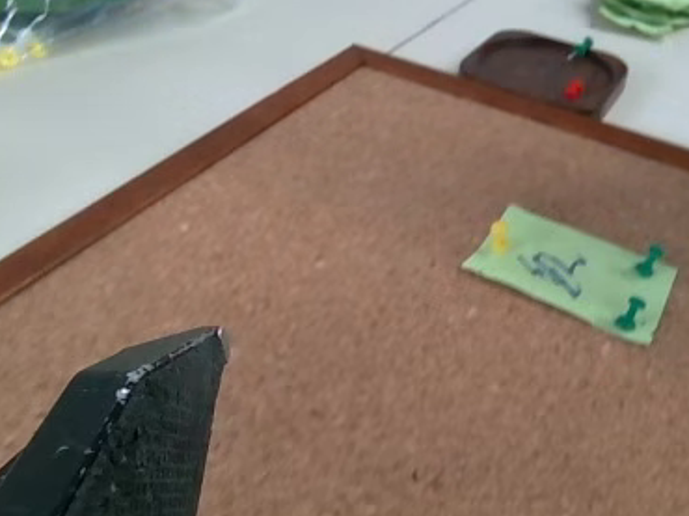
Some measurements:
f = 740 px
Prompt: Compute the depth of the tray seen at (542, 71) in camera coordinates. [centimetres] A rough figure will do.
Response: 42

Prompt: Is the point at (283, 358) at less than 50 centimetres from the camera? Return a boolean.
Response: True

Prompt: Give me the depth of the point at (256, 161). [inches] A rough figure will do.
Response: 14

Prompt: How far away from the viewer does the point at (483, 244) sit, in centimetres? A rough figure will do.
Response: 30

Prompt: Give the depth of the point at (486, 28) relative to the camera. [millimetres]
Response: 483

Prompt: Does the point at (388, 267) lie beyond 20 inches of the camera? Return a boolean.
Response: False

